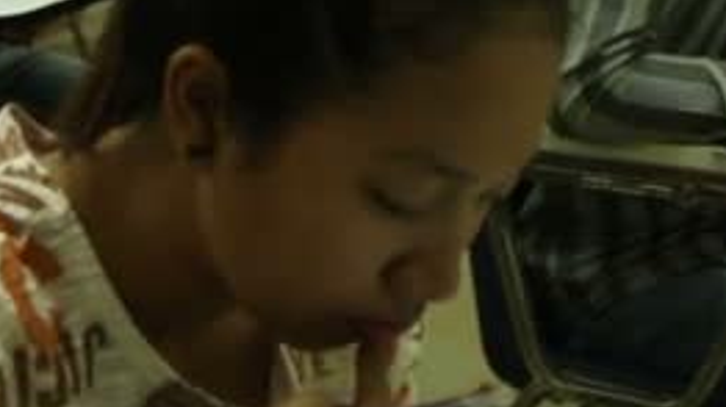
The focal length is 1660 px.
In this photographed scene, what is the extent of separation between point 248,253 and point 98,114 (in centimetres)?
11

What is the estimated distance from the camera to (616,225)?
1580 mm

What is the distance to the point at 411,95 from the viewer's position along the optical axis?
0.72 metres

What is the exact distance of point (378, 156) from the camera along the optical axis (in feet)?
2.39

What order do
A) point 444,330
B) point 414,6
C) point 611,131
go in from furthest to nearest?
point 444,330
point 611,131
point 414,6

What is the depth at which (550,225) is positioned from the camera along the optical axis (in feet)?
5.32

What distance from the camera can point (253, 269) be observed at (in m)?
0.78

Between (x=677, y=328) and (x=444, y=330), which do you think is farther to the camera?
(x=444, y=330)

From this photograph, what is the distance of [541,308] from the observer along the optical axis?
63.9 inches

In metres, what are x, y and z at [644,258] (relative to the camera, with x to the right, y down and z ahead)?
(0.27, 0.05, 1.57)

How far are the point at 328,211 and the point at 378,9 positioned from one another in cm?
9

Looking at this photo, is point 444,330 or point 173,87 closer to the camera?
point 173,87

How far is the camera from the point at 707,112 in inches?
57.0

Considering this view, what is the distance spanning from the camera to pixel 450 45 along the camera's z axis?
72cm

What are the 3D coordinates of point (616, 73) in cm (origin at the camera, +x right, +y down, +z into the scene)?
(23, -12, 149)

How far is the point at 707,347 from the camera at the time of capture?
1.51m

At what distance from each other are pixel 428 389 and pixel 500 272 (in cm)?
104

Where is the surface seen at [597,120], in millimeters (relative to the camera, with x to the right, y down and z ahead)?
(210, -75, 1479)

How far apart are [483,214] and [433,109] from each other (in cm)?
8

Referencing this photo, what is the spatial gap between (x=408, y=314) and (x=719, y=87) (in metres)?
0.75

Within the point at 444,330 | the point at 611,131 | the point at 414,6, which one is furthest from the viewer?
the point at 444,330

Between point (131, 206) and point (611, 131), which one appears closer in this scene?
point (131, 206)

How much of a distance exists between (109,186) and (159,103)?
5 cm
